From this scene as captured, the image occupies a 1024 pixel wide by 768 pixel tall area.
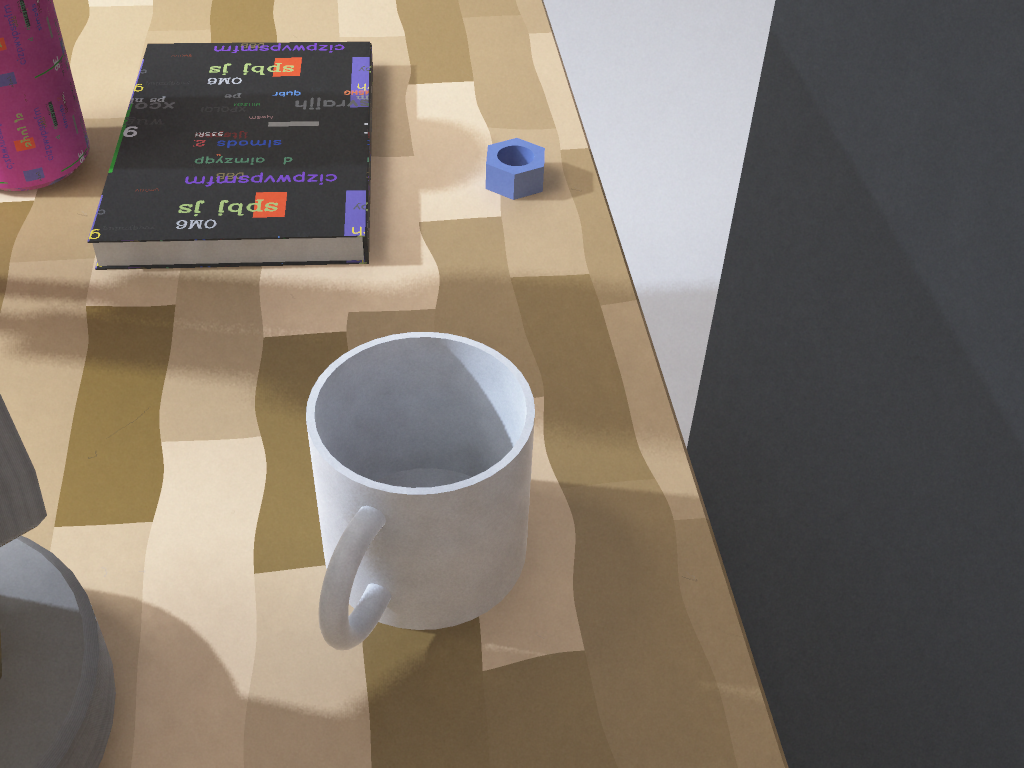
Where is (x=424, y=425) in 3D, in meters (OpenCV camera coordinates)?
(-0.036, 0.017, 0.479)

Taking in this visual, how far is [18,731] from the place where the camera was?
0.371 metres

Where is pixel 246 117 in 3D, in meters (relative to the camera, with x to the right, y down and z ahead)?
(-0.152, -0.152, 0.666)

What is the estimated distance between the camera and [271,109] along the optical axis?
26.51 inches

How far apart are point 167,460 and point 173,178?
18.8 centimetres

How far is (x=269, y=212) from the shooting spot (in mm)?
602

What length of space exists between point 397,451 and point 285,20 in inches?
16.59

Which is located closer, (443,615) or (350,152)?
(443,615)

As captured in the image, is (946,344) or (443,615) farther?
(946,344)

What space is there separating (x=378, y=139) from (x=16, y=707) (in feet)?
1.331

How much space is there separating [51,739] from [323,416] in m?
0.141

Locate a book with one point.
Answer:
(241, 158)

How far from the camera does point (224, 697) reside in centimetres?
42.1

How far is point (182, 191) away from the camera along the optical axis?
2.010 ft

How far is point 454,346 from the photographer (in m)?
0.447

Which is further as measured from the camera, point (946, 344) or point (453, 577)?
point (946, 344)

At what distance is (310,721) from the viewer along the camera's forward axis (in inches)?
16.35

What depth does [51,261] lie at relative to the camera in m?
0.597
